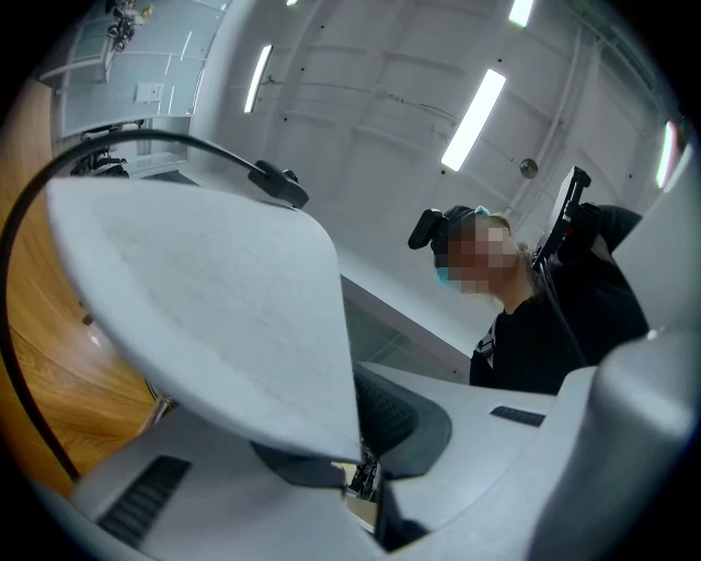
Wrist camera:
> Tell me the distance from the camera to pixel (359, 298). Measure in feet. No need to be exact. Return JSON.
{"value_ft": 5}
> Can you tell me which is farther away, pixel (309, 133) or pixel (432, 365)? Return JSON.
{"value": "pixel (432, 365)"}
> What depth would a depth sensor at the camera report for pixel (353, 204)? Measure in feet. No need to be exact. Return JSON.
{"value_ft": 8}
> Camera distance of pixel (402, 138)? Measure in feet. No need to be exact. Return JSON.
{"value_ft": 6}
> How far away does pixel (329, 214) sit from the point where this was shot? Measure in feet. No need to be exact. Return JSON.
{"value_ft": 9}
> Depth to pixel (294, 163), please. Measure in feet. No need to be exact. Return JSON.
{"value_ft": 8}
> Pixel (353, 204) to pixel (402, 138), how far? Measure in feet. No need to be exact. Return JSON.
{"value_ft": 4}
